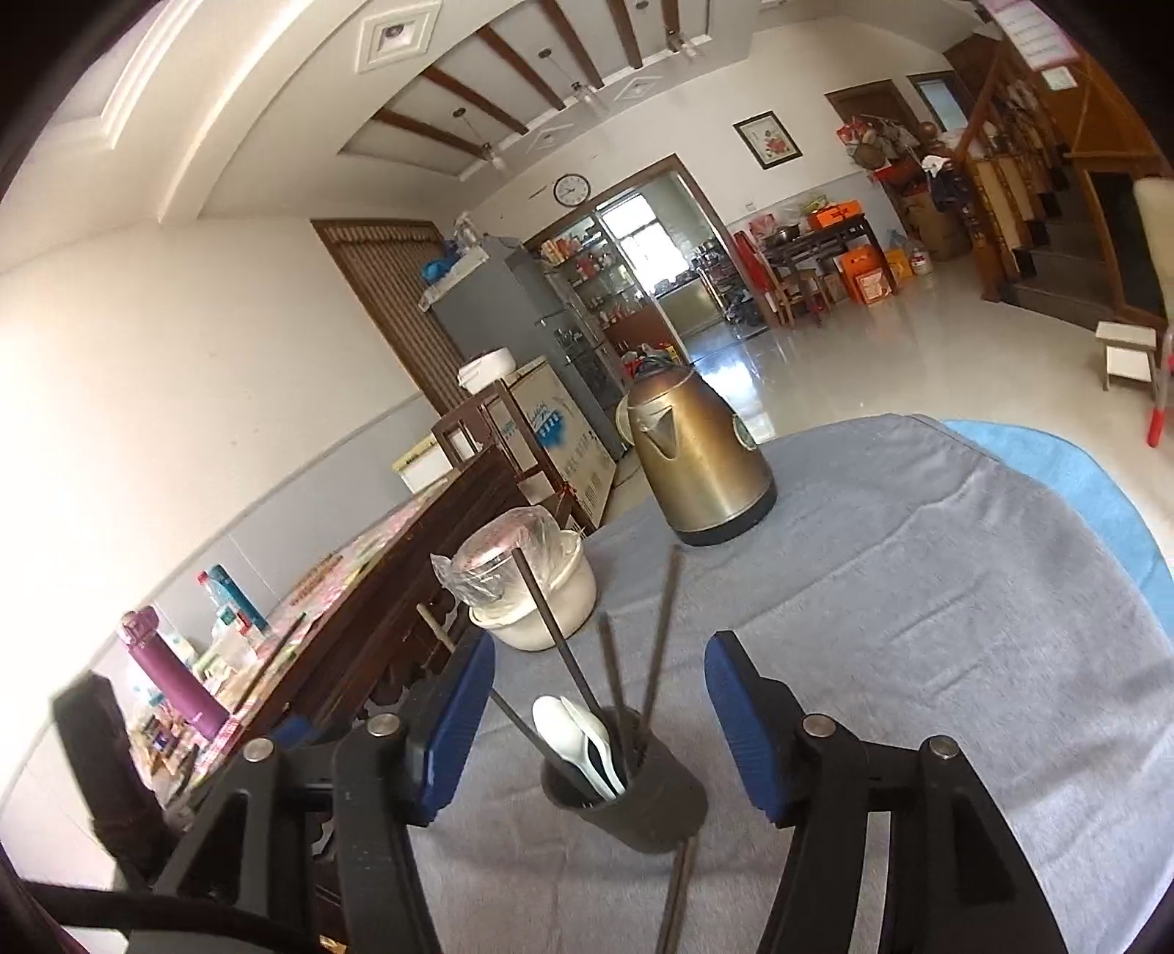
Prompt: Express the location of the bronze kettle relative to the camera as a 3D vector in cm, with the axes being x right, y forward, z up.
Response: 13.8, 51.9, 4.7

